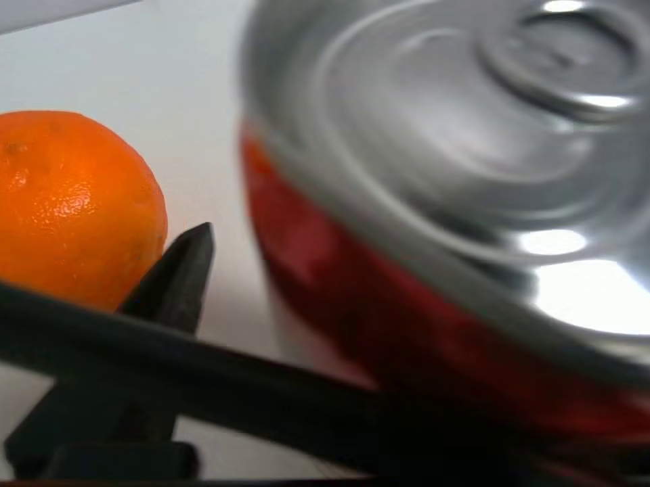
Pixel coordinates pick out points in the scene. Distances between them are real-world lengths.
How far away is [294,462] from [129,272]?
90 mm

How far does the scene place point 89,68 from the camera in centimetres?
25.9

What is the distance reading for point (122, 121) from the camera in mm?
238

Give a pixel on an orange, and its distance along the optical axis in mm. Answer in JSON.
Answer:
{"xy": [43, 202], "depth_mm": 131}

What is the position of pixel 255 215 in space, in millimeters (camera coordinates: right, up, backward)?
(-33, 13, -206)

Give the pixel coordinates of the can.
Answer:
(422, 284)

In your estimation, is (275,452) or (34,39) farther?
(34,39)

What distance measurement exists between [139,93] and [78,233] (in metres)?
0.145

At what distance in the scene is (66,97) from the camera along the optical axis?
247mm

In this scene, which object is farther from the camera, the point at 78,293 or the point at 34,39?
the point at 34,39

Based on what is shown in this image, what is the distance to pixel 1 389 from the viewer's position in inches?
6.46

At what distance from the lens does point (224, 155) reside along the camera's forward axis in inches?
8.94

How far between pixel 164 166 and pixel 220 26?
0.389ft

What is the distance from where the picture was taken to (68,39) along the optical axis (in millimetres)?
272

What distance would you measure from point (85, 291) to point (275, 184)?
3.94 inches

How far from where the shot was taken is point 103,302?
0.497 ft

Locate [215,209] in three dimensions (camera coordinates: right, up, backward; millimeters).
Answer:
(-53, 17, -209)

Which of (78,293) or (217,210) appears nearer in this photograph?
(78,293)

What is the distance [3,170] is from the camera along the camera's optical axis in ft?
0.426
